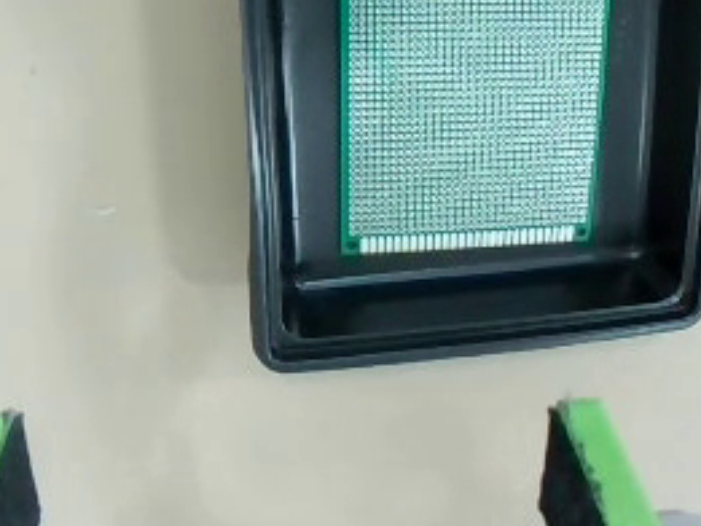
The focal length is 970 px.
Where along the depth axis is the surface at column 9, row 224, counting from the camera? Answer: 28.0 cm
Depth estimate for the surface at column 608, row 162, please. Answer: 29.1 cm
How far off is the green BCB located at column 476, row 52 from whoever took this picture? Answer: 27.1 cm
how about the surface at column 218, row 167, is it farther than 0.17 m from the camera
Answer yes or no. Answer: Yes
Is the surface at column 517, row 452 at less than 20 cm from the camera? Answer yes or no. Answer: No
